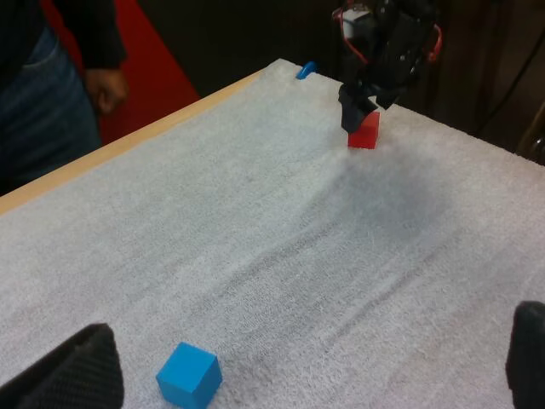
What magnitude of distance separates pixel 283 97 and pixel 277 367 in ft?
1.538

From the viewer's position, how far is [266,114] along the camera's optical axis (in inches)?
30.17

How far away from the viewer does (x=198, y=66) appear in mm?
1089

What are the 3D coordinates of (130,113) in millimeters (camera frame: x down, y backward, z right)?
(-195, -1020, -296)

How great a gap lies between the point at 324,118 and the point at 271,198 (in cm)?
18.5

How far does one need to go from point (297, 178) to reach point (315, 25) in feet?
2.486

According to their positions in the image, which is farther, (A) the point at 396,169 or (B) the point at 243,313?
(A) the point at 396,169

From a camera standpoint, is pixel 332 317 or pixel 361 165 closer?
pixel 332 317

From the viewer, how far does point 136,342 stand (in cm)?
49.0

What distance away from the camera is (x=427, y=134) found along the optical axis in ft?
2.283

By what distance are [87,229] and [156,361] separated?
0.215 m

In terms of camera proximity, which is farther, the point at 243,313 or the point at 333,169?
the point at 333,169

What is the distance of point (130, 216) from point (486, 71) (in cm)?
83.4

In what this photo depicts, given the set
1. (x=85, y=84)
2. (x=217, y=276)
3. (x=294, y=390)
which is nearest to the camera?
(x=294, y=390)

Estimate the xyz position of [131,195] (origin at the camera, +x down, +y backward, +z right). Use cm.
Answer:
(-2.3, -65.2, -18.8)

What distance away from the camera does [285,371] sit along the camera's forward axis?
0.445m

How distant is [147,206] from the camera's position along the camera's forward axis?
0.636 meters

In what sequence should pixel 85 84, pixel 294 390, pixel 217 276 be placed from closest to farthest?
pixel 294 390, pixel 217 276, pixel 85 84

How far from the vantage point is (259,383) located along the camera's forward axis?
439 mm

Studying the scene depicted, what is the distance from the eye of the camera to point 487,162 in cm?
64.2

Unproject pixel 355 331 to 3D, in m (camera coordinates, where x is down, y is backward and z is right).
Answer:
(0.106, -0.471, 0.067)

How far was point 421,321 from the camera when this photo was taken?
0.470m

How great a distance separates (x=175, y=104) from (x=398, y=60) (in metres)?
0.656
